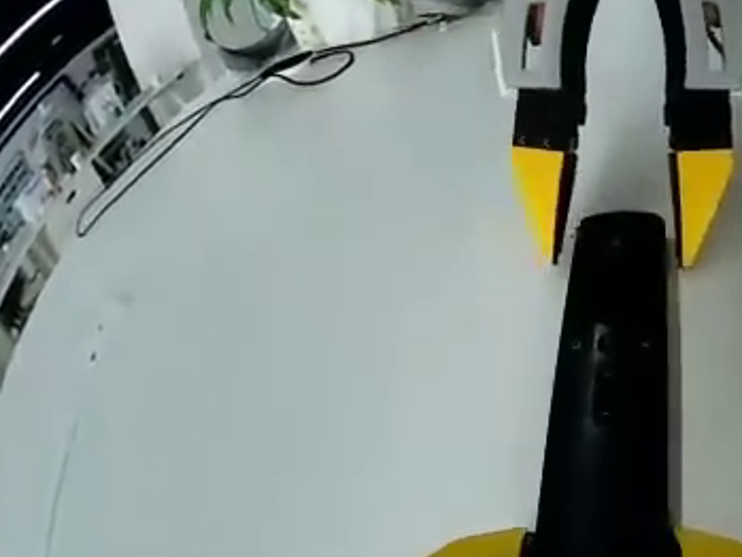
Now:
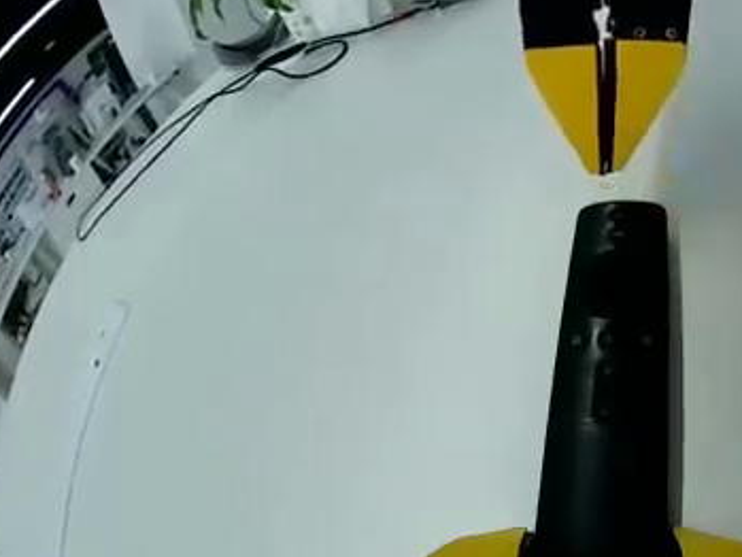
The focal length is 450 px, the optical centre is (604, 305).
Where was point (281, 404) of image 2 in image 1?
[282, 403]
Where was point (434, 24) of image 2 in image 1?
[439, 38]
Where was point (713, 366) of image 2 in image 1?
[710, 373]
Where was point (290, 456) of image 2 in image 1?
[289, 453]
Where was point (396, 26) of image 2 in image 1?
[402, 38]
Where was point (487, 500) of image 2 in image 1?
[485, 500]
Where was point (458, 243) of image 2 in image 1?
[462, 251]
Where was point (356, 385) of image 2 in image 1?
[358, 386]
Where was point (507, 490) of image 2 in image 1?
[505, 490]
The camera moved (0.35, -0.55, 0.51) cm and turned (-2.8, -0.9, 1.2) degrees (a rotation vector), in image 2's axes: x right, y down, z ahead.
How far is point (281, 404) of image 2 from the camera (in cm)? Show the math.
In image 1: (282, 403)
Lens distortion: too large to triangulate
Depth by eye ≈ 16.2 cm
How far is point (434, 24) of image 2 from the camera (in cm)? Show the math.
In image 1: (439, 38)
Lens distortion: too large to triangulate
Depth by eye ≈ 40.4 cm
